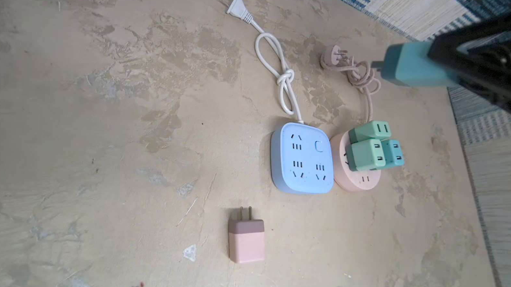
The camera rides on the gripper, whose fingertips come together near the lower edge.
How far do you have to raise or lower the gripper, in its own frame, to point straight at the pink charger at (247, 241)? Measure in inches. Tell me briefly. It's 4.7 in down.
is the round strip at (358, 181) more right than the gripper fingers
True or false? true
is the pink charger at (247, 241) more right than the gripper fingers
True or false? true
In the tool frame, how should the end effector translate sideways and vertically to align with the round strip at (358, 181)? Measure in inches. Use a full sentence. It's 8.1 in right and 4.5 in down in the gripper's frame.
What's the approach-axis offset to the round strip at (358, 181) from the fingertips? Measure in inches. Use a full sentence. The approach-axis offset between the TCP and the round strip at (358, 181) is 9.3 in.
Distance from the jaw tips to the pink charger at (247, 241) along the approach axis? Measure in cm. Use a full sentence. In the pointing direction, the distance still to close between the jaws and the pink charger at (247, 241) is 12.7 cm.
